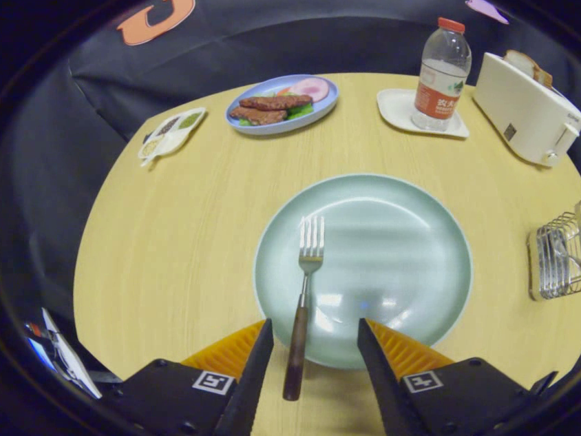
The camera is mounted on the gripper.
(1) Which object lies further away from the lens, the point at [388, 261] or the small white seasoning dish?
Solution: the small white seasoning dish
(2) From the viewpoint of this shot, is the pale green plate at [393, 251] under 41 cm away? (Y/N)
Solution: Y
